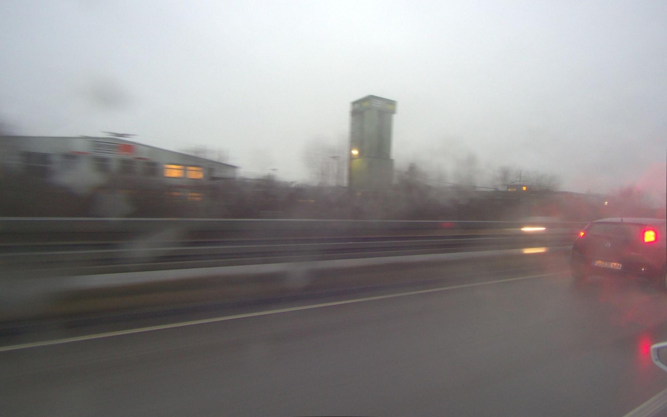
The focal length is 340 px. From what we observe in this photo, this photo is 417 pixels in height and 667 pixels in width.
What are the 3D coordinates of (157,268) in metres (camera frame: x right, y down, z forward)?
(-2.65, 0.81, 5.07)

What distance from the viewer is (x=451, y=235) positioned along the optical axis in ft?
30.9

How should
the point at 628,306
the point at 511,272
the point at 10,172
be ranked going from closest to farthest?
the point at 628,306
the point at 511,272
the point at 10,172

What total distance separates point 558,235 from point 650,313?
1.74 meters

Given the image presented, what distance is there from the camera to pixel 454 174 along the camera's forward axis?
3283 centimetres

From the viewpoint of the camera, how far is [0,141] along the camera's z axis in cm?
1513

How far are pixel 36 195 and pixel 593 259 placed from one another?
2019cm

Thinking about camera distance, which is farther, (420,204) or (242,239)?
(420,204)

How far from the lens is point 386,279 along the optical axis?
6865 millimetres

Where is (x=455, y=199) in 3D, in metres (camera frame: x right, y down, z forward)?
(11.28, -1.07, 32.35)

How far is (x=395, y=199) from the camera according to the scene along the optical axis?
28744 mm

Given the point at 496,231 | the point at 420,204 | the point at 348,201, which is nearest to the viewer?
the point at 496,231

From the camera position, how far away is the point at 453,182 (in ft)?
107

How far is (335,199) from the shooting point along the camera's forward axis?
80.3 feet

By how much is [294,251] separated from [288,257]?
0.15 meters

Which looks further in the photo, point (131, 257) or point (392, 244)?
point (392, 244)

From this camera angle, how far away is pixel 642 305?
18.2ft

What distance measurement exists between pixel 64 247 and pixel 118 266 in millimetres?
752

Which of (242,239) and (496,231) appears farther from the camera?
(496,231)

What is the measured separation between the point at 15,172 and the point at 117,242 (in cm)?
1518

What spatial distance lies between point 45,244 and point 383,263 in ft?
21.0

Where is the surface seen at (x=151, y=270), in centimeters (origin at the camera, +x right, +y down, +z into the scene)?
(-272, 85, 503)

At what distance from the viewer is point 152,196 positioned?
1740 centimetres
